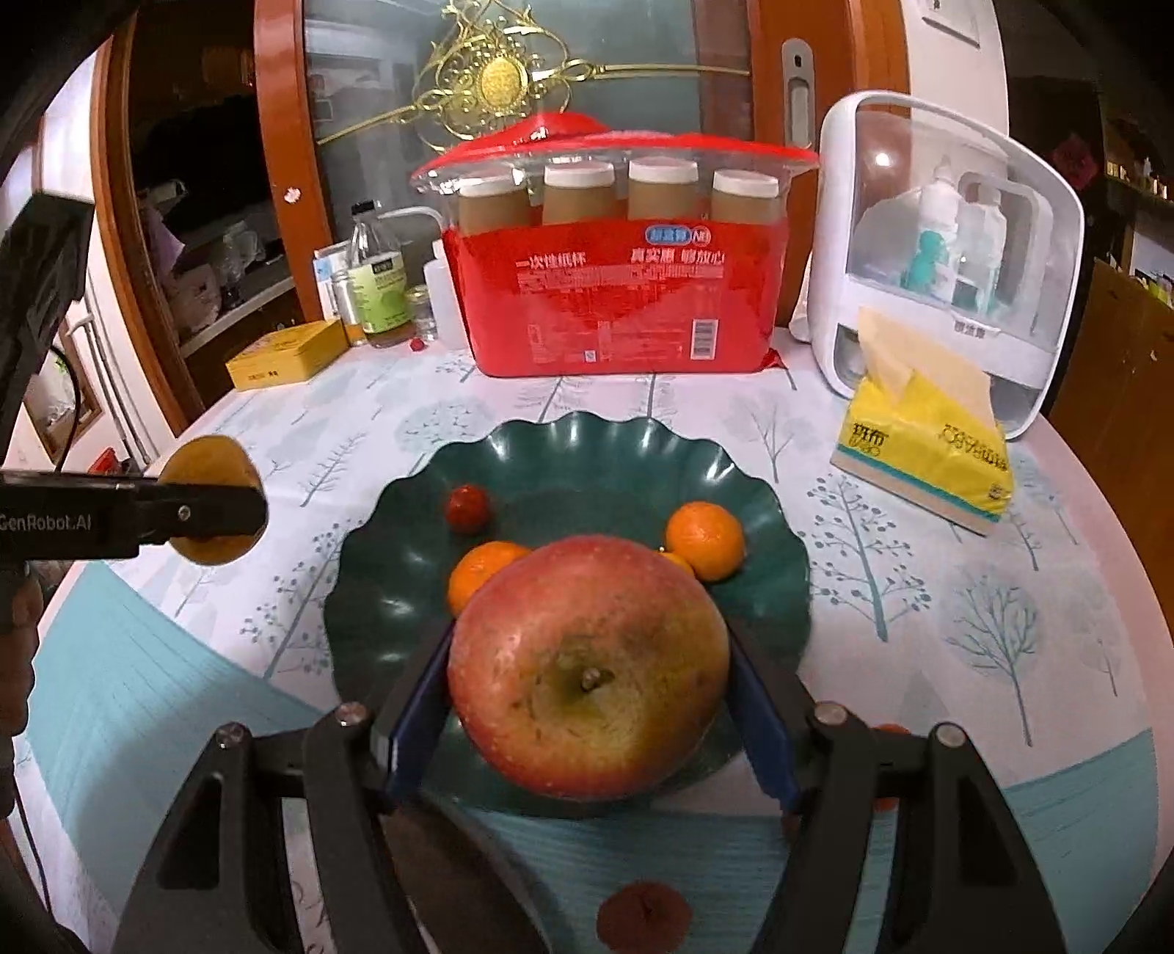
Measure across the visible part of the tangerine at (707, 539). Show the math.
True size ~ 4.1 cm
Edge pixels: (675, 511), (740, 568)
Size in the image = sqrt((740 - 675)**2 + (568 - 511)**2) = 86 px
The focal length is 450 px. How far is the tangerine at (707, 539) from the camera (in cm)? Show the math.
Distance = focal length * true size / size in the image = 450 * 4.1 / 86 = 21.5 cm
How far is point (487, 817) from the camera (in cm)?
14.5
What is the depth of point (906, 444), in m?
0.234
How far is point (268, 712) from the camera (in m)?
0.174
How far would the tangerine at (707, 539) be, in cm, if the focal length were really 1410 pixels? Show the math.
Distance = focal length * true size / size in the image = 1410 * 4.1 / 86 = 67.2 cm
